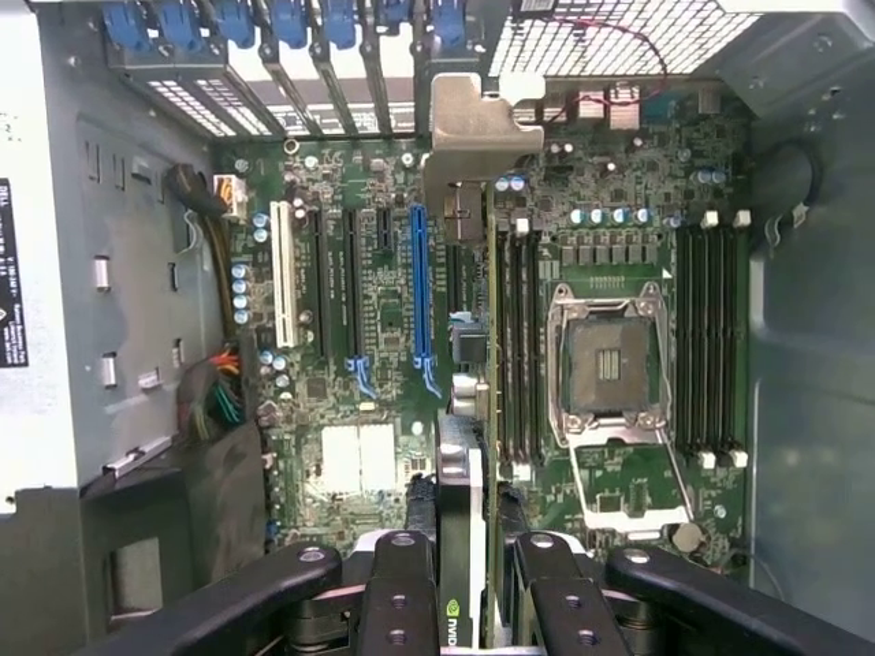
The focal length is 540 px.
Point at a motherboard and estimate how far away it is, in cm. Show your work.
Location: (609, 260)
Endpoints: (241, 328), (745, 328)
Size in the image = 745 - 241 = 504 px
True size ~ 31.5 cm
Depth = focal length * true size / size in the image = 540 * 31.5 / 504 = 33.8 cm
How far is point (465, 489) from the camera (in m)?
0.129
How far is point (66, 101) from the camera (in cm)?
19.0
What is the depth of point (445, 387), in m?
0.335
